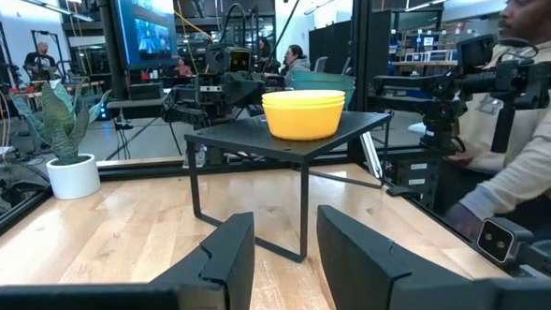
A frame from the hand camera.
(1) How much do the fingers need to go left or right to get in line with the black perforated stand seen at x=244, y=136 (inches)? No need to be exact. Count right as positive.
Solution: -1
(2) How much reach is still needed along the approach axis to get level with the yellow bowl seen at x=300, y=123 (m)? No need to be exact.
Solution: 0.31
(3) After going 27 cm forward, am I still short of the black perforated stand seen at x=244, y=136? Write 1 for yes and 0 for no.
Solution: 1
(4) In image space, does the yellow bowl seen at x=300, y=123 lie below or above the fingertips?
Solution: above
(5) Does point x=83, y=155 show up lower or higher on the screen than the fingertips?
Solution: higher
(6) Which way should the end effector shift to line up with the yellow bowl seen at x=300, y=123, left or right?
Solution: right
